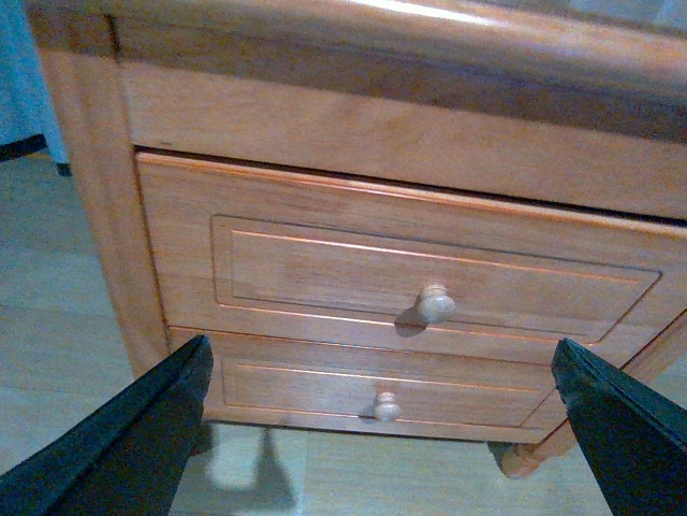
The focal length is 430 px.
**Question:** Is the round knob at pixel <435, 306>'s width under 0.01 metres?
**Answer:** Nope

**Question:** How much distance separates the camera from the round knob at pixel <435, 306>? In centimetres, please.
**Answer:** The camera is 27.5 centimetres from the round knob at pixel <435, 306>.

